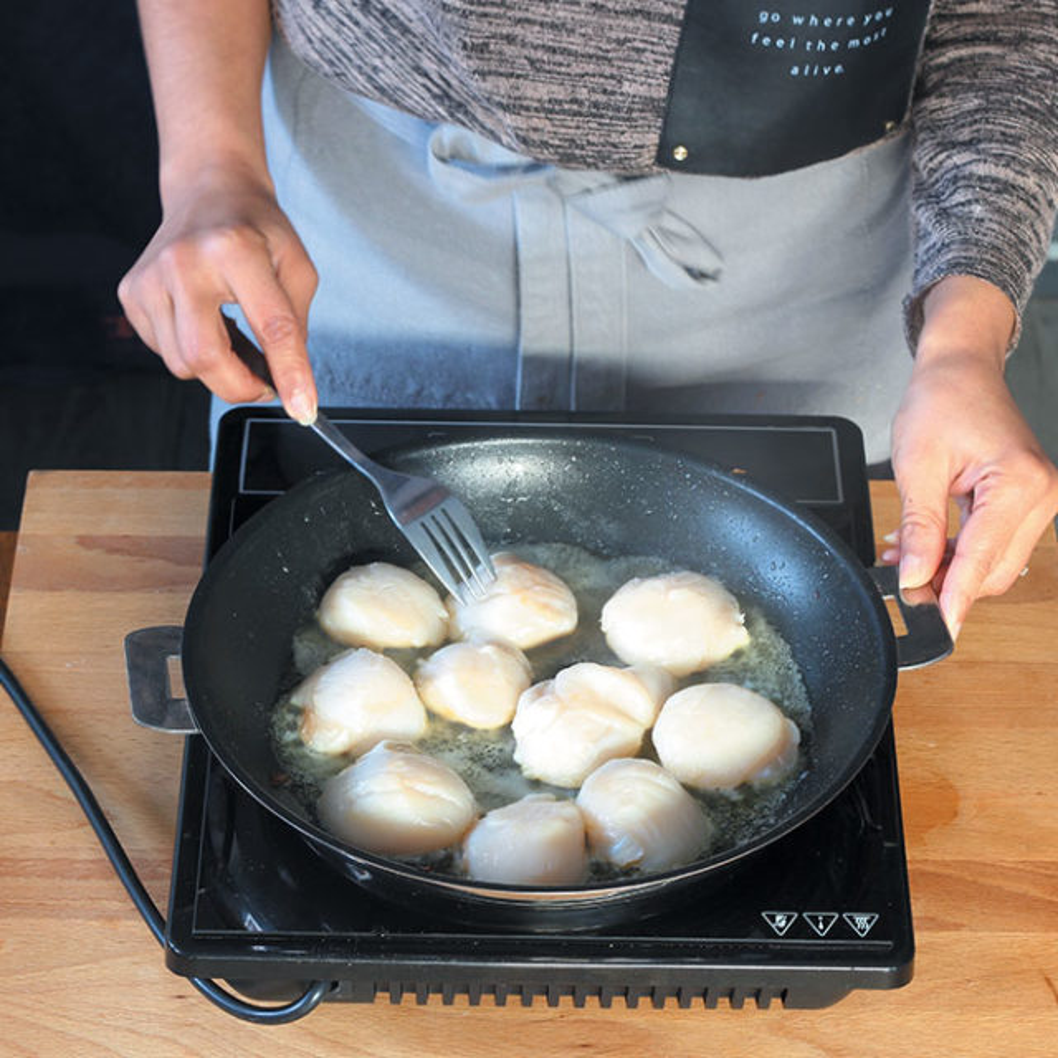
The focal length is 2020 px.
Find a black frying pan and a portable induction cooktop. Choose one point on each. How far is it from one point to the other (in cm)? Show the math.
Black frying pan: pixel (599, 524), depth ≈ 92.7 cm
Portable induction cooktop: pixel (663, 957), depth ≈ 75.5 cm
Offset across the image ≈ 16.4 cm
Depth offset = 92.7 − 75.5 = 17.2 cm
Total distance = √(offset across the image² + depth offset²) = √(16.4² + 17.2²) = 23.8 cm
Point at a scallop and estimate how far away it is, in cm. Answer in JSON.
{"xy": [397, 802], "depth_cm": 78.3}
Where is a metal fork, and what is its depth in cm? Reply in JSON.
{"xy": [404, 501], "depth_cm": 88.1}
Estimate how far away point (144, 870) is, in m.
0.85
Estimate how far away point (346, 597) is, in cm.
87.5
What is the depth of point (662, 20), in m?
0.91
